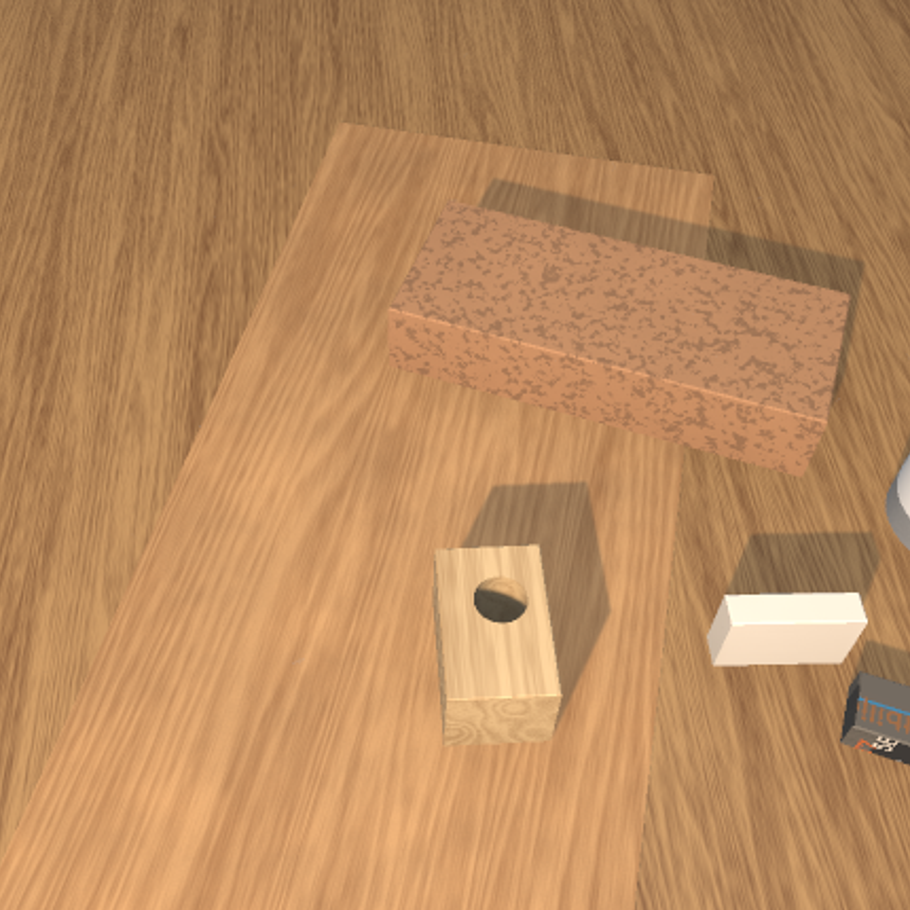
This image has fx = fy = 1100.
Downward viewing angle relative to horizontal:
51°
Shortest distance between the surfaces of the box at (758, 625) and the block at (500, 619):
0.071 m
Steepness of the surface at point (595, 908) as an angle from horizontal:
0°
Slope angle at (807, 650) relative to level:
90°
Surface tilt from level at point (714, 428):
90°
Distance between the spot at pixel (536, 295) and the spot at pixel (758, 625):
0.194 m
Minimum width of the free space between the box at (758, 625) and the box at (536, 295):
0.083 m
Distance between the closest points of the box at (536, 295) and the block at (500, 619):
0.106 m
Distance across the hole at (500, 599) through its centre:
0.021 m
